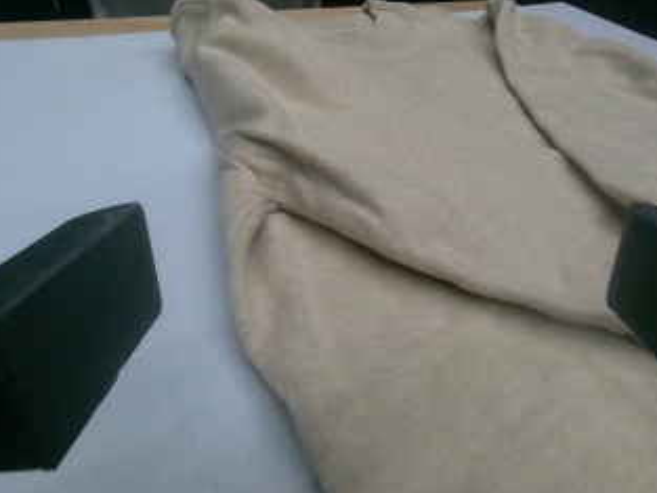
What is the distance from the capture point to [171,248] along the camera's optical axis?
0.188m

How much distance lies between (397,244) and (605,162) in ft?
0.592

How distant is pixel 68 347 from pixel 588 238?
21.9cm

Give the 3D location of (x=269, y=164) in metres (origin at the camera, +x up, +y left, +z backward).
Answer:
(0.036, 0.026, -0.205)

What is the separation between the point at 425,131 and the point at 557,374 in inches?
6.58

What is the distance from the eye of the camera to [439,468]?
0.128 metres

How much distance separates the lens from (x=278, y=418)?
13.9 centimetres

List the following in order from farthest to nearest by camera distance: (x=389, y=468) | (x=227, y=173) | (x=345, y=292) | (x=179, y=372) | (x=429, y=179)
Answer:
1. (x=429, y=179)
2. (x=227, y=173)
3. (x=345, y=292)
4. (x=179, y=372)
5. (x=389, y=468)

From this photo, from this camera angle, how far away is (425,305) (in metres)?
0.174

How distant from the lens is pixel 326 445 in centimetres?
12.8

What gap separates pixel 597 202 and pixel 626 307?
194mm

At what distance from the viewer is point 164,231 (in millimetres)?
196

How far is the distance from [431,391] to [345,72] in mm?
222

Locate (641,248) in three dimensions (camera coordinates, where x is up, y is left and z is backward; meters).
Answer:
(0.000, -0.049, -0.067)

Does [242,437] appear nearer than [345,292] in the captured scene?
Yes

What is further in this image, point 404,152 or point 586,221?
point 404,152

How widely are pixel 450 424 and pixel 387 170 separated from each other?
11.7cm

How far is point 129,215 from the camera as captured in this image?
3.18 inches

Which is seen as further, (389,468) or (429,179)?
(429,179)

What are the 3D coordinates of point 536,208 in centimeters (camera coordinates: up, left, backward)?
(1.9, -10.6, -22.6)

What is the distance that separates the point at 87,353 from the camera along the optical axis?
0.070 m

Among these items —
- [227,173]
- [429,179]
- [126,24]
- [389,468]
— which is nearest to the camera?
[389,468]

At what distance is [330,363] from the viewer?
5.90 inches
